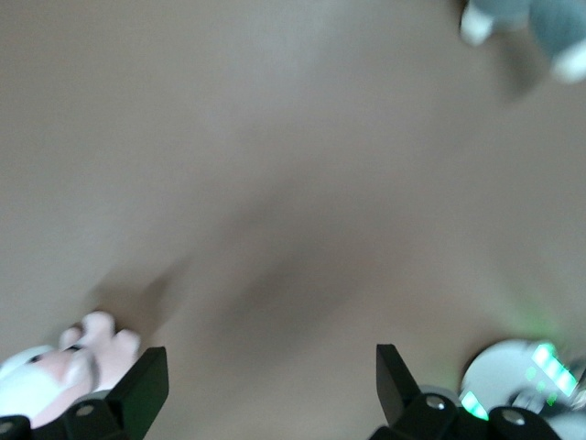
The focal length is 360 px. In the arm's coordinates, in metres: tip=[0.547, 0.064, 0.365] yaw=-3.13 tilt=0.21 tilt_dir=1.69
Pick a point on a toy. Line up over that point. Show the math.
Toy: at (46, 378)
Spot straight below the gripper: (279, 182)
Offset right in the image ≈ -0.291 m
Offset up in the image ≈ -0.211 m
Image right, in the arm's axes = (cos(yaw), sin(yaw)) = (cos(-3.13), sin(-3.13)) = (-1.000, -0.012)
Image up, in the arm's axes = (-sin(yaw), cos(yaw)) = (0.012, -1.000)
Move = offset right × image right + offset up × image up = -0.291 × (-1.000, -0.012) + (-0.211) × (0.012, -1.000) = (0.288, 0.214) m
Goal = tip + move = (0.547, 0.064) + (0.288, 0.214) = (0.835, 0.278) m
Length of the move = √(0.288² + 0.214²) = 0.359 m
Already lined up (within 0.02 m)? 0.359 ≥ 0.02, so no
